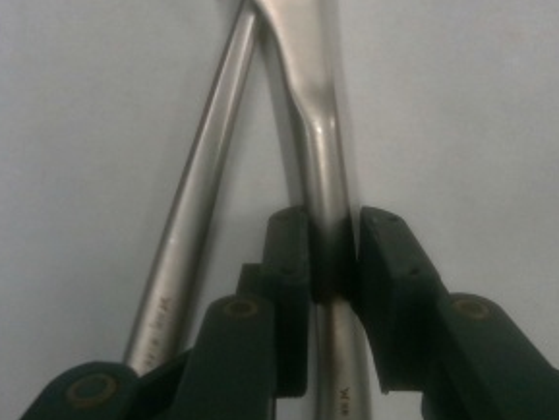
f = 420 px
The knife located at column 325, row 163 is at a depth of 8.8 centimeters.
From the lens, the fork located at column 196, row 188 is about 10.4 centimeters away.
The scene depth at the surface at column 345, row 351 is 9.0 centimeters.
From the viewpoint of this photo, the surface at column 399, row 117 is 10.6 centimeters away.
The image puts the surface at column 397, row 14 at a depth of 10.3 centimeters.
The estimated depth of the surface at column 519, row 8 from the camera is 10.4 centimeters.
The real-world distance between the fork located at column 196, row 188 and the knife located at column 325, row 163 is approximately 3.4 centimeters.
